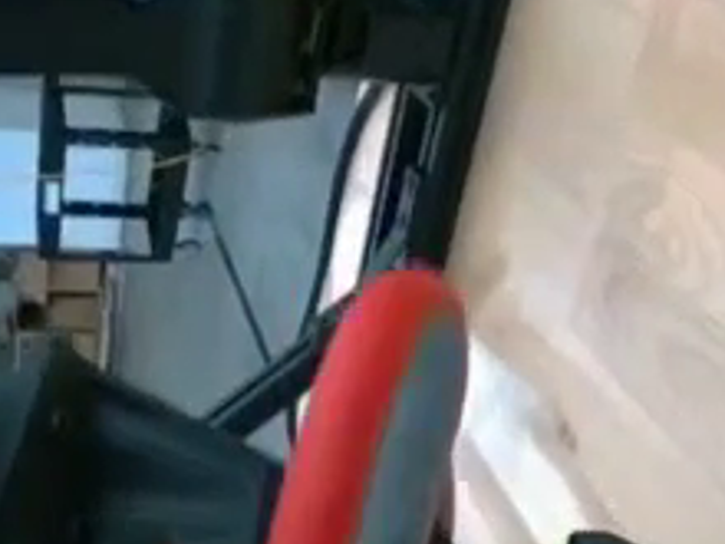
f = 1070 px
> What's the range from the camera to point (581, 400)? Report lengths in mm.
about 451 millimetres
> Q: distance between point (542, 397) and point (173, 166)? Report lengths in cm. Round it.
about 473 centimetres
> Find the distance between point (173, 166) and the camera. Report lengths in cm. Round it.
about 508 centimetres
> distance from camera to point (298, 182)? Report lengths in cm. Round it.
about 364 centimetres
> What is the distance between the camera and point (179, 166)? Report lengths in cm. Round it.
about 510 centimetres
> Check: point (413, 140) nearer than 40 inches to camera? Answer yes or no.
yes
